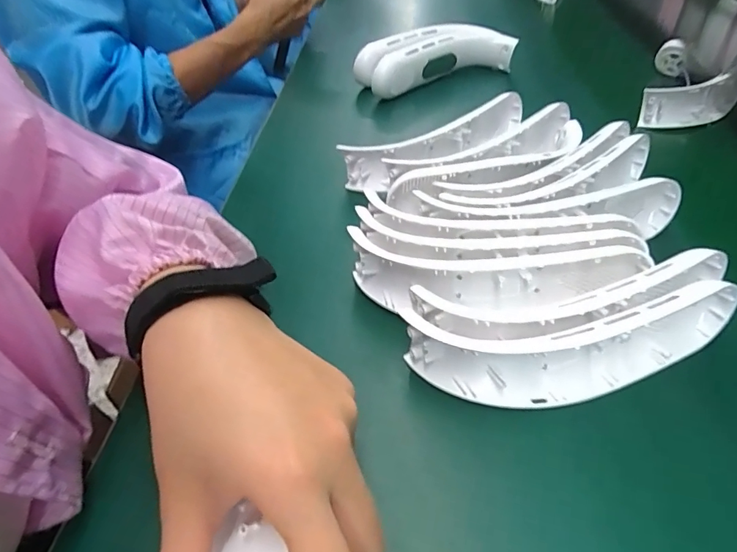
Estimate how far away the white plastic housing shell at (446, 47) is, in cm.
59.5
